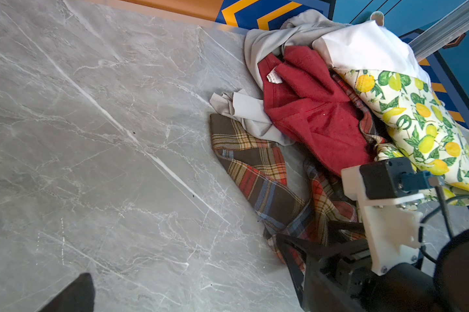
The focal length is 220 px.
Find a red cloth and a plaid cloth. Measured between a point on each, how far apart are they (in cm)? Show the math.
Red cloth: pixel (310, 108), depth ≈ 32.9 cm
Plaid cloth: pixel (249, 156), depth ≈ 31.4 cm
Difference in the image plane ≈ 11.7 cm
Depth difference = 32.9 - 31.4 = 1.5 cm
Total distance = sqrt(difference in the image plane^2 + depth difference^2) = sqrt(11.7^2 + 1.5^2) = 11.8 cm
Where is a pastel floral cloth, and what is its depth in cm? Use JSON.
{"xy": [424, 132], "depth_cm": 30.2}
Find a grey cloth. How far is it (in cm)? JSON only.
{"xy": [310, 25], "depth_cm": 36.7}
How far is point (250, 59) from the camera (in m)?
0.38
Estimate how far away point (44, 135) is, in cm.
23.9
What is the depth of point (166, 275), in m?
0.23
